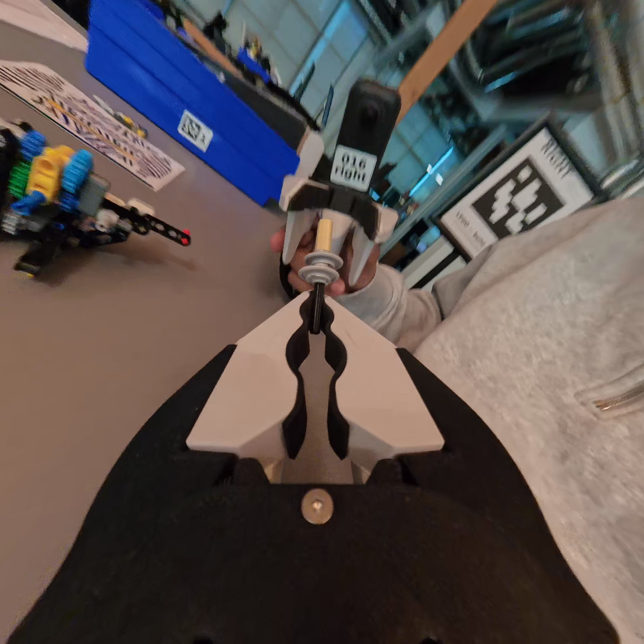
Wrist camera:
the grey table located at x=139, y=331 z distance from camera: 16 centimeters
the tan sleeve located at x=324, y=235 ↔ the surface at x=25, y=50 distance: 41 centimeters
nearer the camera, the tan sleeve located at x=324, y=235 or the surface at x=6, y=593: the surface at x=6, y=593
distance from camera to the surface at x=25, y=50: 28 centimeters
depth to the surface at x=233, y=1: 475 centimeters
